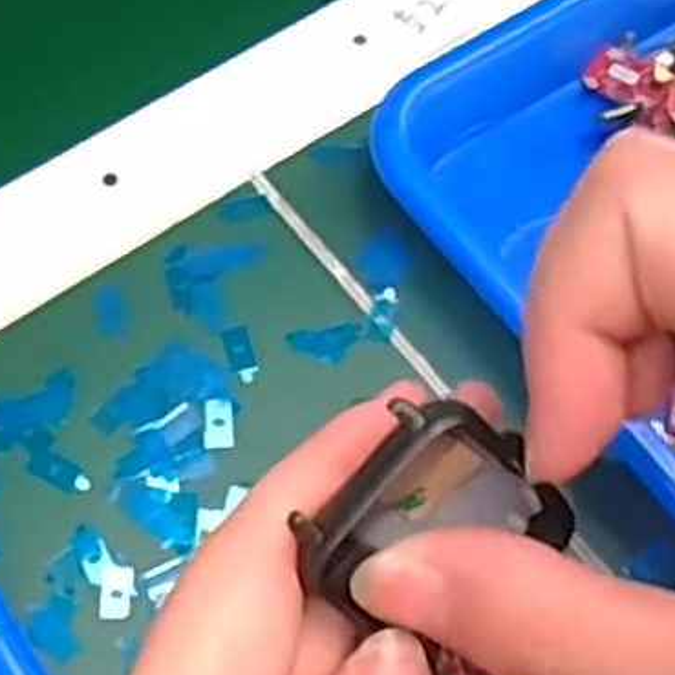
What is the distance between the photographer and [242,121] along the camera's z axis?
378mm

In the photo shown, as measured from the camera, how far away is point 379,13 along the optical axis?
406 millimetres

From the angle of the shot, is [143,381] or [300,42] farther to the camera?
[300,42]

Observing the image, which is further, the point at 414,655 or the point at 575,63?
the point at 575,63

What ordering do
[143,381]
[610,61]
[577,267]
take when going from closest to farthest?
[577,267] < [143,381] < [610,61]

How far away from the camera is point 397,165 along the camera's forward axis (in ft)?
1.15

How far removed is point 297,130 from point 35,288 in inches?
3.79

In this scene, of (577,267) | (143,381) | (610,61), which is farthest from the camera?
(610,61)

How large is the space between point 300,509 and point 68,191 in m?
0.21

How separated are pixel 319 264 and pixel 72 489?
0.10 metres

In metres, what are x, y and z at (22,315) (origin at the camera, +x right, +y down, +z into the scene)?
(-0.092, -0.006, 0.345)

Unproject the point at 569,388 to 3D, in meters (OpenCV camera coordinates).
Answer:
(0.033, 0.007, 0.173)

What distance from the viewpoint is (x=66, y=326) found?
345 mm

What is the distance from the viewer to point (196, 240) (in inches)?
14.20

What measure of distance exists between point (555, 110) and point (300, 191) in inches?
3.47

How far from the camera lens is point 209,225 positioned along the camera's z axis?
0.36 m

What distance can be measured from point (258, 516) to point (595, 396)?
52 mm

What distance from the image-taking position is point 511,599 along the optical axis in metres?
0.18

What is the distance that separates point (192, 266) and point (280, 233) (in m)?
0.03

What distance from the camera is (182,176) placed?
369 mm

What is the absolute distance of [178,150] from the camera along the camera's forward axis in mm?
372

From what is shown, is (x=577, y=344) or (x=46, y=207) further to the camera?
(x=46, y=207)

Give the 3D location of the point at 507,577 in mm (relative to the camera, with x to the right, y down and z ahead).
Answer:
(25, 36, 178)
